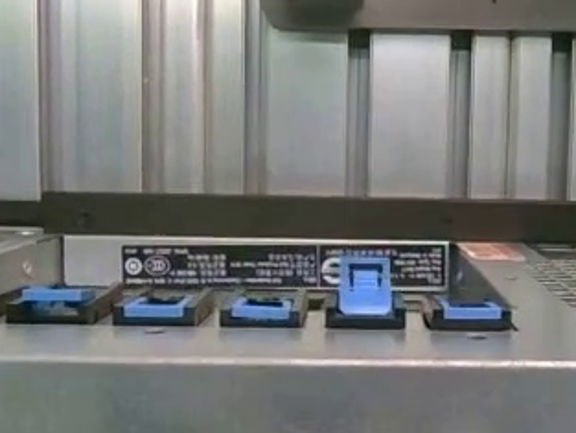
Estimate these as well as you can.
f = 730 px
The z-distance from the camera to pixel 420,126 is 28.2 cm.
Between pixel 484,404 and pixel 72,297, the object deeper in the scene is pixel 72,297.
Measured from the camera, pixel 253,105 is 28.7 cm away.
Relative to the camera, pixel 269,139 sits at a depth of 28.7 cm.
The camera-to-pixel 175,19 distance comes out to 28.8 cm.
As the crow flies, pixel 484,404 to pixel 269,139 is 18.5 cm.
